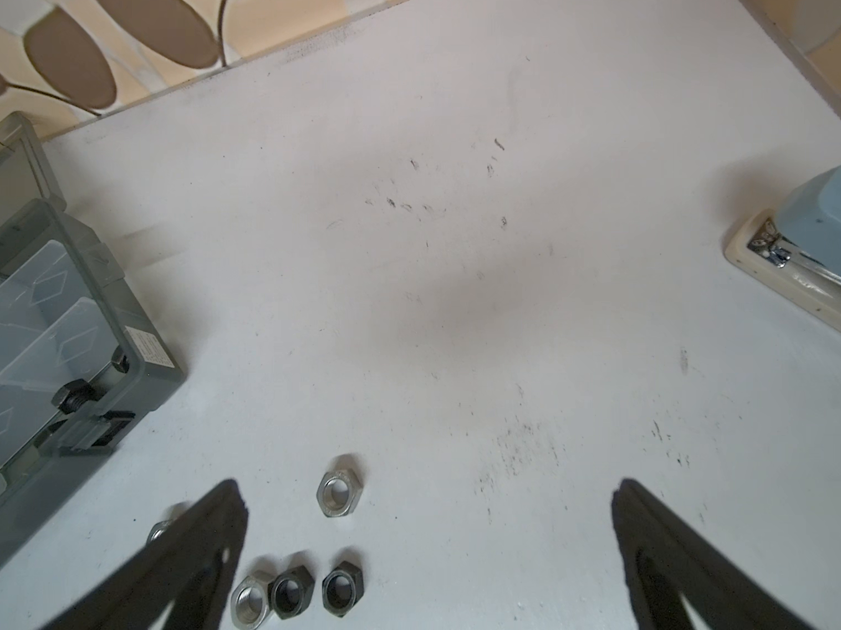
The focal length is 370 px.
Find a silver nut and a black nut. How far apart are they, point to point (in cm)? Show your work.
Silver nut: at (340, 490), depth ≈ 23.9 cm
Black nut: at (291, 587), depth ≈ 22.4 cm
Difference across the image ≈ 5.4 cm
Depth difference = 23.9 − 22.4 = 1.5 cm
Distance = √(difference across the image² + depth difference²) = √(5.4² + 1.5²) = 5.6 cm
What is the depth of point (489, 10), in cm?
36.1
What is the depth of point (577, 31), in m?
0.33
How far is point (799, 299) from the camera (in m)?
0.22
